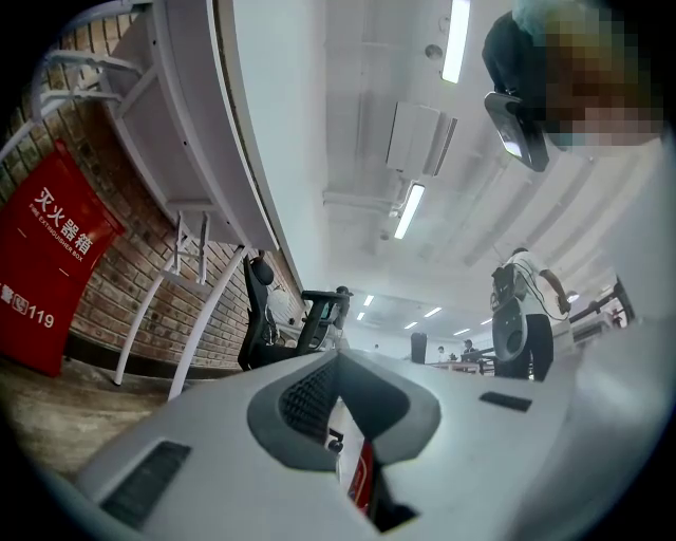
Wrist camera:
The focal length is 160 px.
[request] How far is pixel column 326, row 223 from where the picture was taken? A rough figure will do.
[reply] Somewhere near 10 ft.
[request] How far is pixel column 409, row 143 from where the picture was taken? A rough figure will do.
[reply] Somewhere near 5 ft.
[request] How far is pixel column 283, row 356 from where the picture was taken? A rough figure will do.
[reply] Somewhere near 2 ft.
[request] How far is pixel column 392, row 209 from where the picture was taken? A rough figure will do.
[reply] Somewhere near 8 ft.
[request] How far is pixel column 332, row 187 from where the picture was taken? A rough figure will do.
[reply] Somewhere near 9 ft.
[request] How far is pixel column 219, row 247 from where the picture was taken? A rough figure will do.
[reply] Somewhere near 3 ft.
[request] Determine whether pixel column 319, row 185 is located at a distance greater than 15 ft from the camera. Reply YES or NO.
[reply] NO
